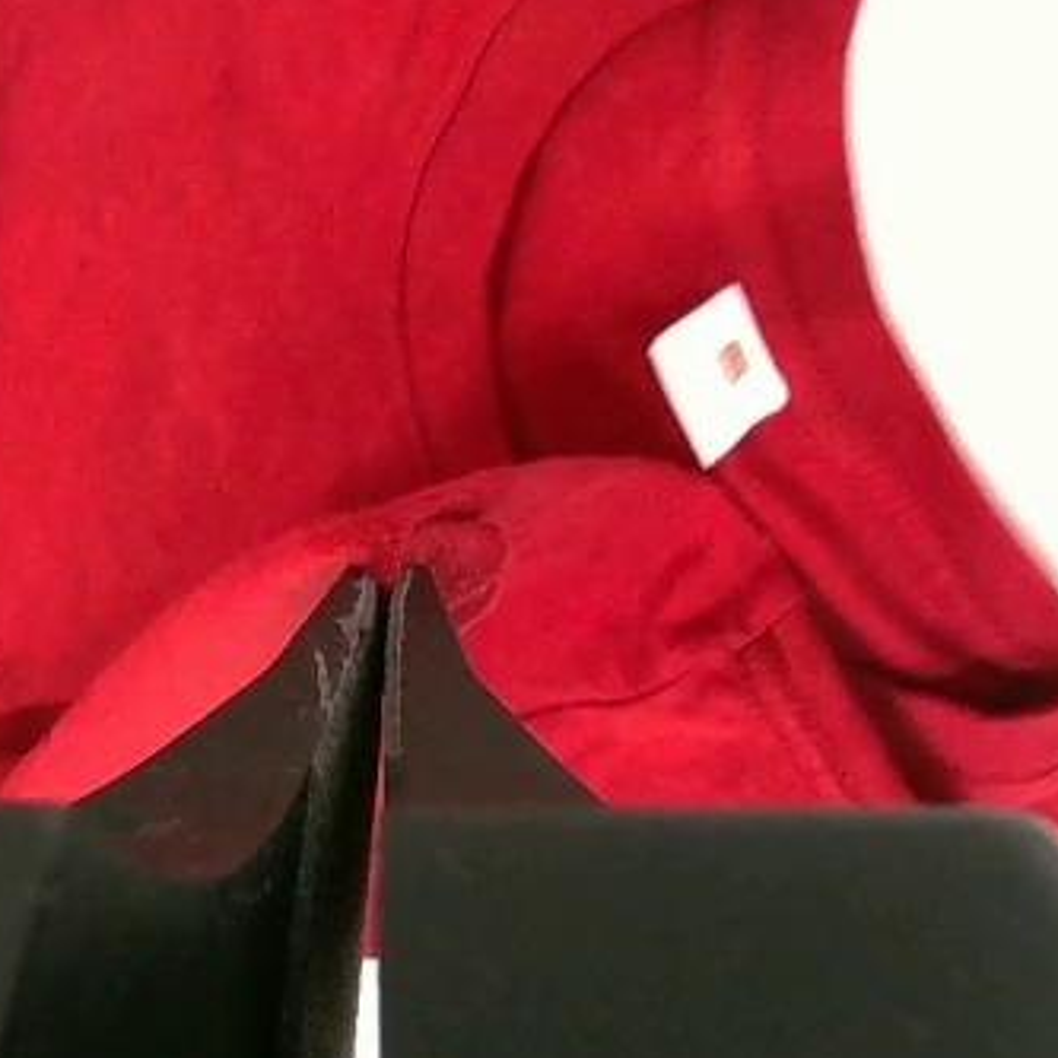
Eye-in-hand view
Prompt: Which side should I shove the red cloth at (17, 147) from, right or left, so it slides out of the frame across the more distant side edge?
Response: left

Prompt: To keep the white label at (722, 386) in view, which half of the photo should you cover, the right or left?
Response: left

